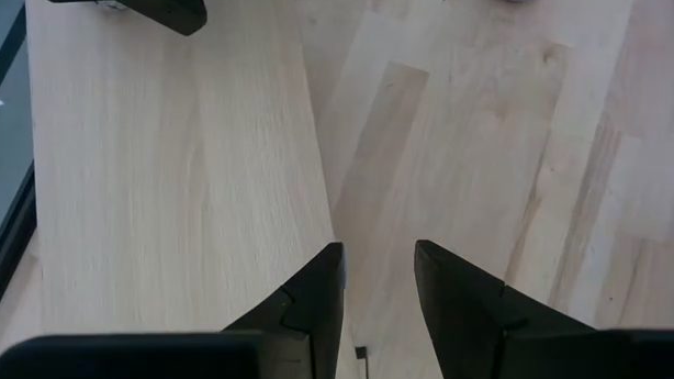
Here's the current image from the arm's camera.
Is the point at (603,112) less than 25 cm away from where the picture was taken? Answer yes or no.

No

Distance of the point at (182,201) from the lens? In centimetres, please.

23.7

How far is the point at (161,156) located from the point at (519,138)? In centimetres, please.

34.3

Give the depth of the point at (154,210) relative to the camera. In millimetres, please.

237

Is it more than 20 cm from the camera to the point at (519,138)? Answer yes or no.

Yes

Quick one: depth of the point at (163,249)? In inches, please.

9.1

